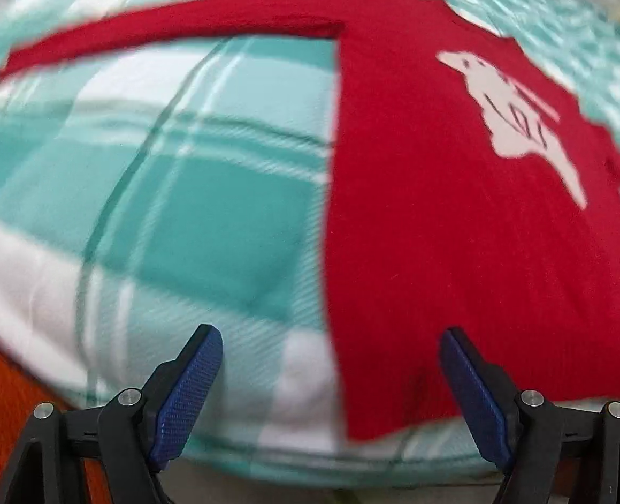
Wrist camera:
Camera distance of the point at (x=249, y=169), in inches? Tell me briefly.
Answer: The z-distance from the camera to the point at (x=249, y=169) is 6.1 inches.
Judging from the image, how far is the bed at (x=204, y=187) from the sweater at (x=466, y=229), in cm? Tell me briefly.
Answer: A string stretched from the bed at (x=204, y=187) to the sweater at (x=466, y=229) would measure 13.6 centimetres.
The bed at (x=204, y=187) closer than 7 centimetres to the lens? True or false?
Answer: false
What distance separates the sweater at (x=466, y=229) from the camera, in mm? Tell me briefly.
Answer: The estimated depth of the sweater at (x=466, y=229) from the camera is 164 millimetres.
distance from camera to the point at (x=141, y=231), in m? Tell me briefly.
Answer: The z-distance from the camera to the point at (x=141, y=231) is 0.130 metres.
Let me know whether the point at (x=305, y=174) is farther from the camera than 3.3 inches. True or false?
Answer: true
